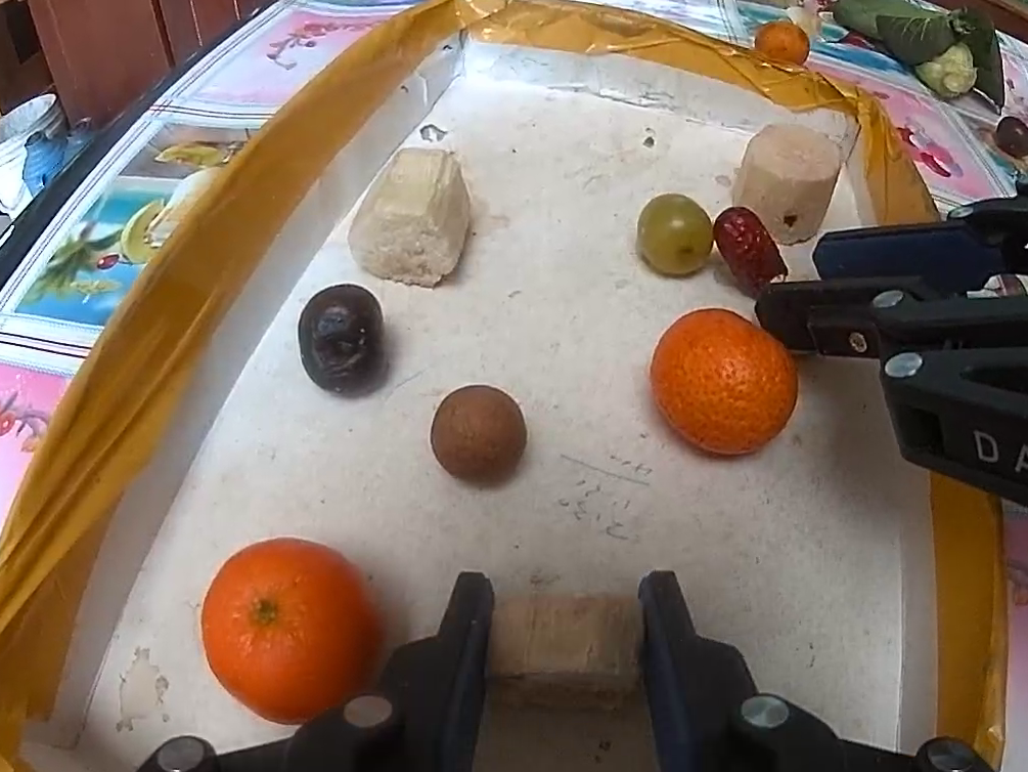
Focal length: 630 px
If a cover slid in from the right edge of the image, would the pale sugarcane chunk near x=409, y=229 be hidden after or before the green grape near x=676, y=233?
after

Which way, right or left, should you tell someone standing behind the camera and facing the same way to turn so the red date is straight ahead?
right

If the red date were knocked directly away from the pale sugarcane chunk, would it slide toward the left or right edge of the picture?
right

